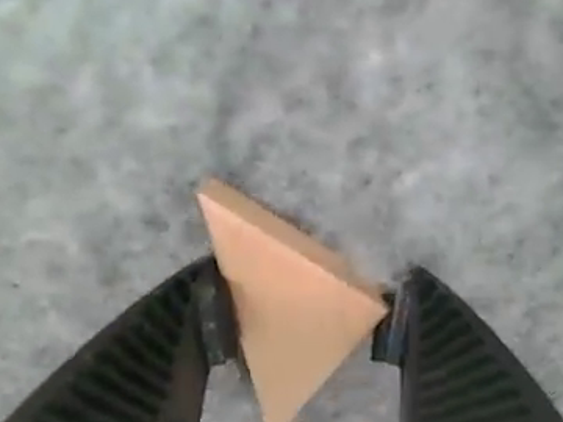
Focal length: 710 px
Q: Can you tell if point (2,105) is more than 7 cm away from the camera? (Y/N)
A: Y
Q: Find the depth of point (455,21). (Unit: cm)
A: 10.1 cm
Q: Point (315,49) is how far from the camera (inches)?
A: 4.0 in
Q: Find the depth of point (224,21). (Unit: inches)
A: 3.9 in
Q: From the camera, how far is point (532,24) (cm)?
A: 10.1 cm
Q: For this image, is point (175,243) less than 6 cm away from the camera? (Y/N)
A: N
